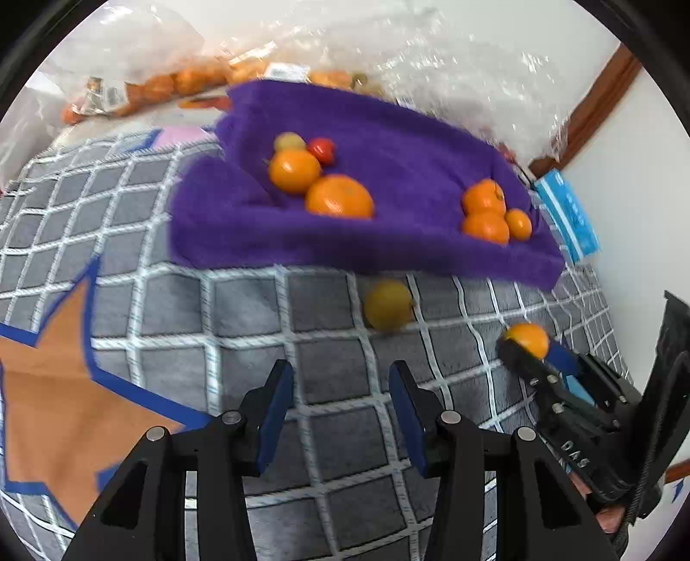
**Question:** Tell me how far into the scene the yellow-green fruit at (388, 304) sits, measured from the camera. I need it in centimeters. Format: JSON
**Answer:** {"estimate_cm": 13.8}

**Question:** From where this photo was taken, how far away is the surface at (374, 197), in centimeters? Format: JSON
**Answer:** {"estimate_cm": 19.4}

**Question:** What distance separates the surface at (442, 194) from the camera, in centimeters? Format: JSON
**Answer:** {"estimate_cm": 23.0}

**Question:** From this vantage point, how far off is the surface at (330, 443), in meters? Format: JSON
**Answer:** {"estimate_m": 0.112}

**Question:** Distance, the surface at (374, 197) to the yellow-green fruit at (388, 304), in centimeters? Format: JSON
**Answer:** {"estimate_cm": 10.0}

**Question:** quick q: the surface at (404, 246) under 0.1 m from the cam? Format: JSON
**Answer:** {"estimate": false}

